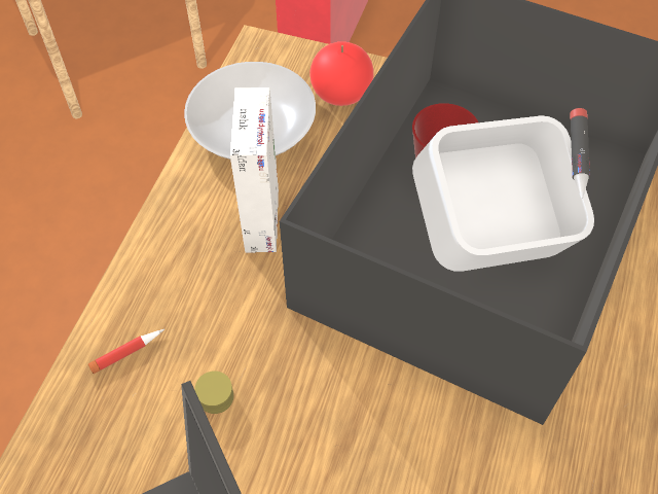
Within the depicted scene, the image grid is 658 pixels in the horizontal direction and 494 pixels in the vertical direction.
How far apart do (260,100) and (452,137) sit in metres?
0.21

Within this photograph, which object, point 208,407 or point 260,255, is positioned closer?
point 208,407

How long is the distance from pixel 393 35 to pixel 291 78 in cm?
141.0

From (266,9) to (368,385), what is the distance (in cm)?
183.3

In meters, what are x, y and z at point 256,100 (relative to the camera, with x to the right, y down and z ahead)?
(-0.076, -0.153, 0.858)

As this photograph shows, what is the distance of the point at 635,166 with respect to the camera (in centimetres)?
103.6

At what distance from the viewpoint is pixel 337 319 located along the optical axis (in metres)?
0.89

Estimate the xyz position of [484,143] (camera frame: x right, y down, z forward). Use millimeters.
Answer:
(176, -117, 940)

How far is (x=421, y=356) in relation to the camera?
2.839 feet

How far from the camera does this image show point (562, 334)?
90.8 centimetres

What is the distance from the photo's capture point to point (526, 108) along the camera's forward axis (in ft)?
3.54

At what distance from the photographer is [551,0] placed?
2.50 metres

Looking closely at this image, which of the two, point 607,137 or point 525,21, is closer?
point 525,21

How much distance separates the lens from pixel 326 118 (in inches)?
42.66

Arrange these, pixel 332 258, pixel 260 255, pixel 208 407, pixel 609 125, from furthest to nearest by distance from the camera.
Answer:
pixel 609 125 → pixel 260 255 → pixel 208 407 → pixel 332 258

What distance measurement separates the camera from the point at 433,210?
2.909 ft

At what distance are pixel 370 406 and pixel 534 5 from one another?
489mm

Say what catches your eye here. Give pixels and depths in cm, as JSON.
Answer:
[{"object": "box", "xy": [255, 168], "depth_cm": 83.6}, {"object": "bowl", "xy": [219, 102], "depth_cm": 108.7}, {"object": "cylinder", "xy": [214, 391], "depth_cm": 84.9}, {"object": "marker", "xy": [580, 149], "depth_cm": 89.6}]
